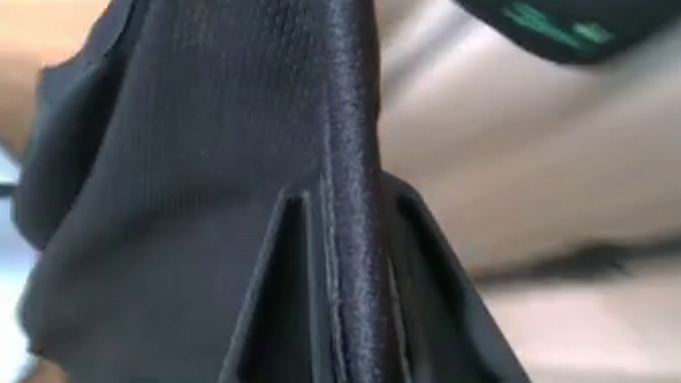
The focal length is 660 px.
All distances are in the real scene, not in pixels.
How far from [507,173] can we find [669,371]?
0.336 meters

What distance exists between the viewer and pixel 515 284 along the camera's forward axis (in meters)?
0.980

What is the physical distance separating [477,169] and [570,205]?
0.205 m

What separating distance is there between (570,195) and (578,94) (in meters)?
0.126

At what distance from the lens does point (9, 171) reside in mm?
839

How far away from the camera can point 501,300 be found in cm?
102.7

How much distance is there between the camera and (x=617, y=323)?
806 mm

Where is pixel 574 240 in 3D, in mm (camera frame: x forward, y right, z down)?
(837, 291, 61)

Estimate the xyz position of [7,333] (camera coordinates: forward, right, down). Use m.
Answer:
(0.825, -0.440, 0.186)

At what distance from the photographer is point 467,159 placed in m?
1.043

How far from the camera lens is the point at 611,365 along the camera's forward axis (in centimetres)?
83.0

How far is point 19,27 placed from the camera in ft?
3.462

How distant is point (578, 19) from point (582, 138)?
183mm

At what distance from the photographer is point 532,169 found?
0.904m

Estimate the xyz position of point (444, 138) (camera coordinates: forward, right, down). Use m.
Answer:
(1.086, 0.167, -0.087)

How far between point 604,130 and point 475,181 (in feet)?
0.939

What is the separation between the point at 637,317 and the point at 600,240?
3.80 inches

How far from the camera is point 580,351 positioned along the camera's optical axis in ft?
2.886
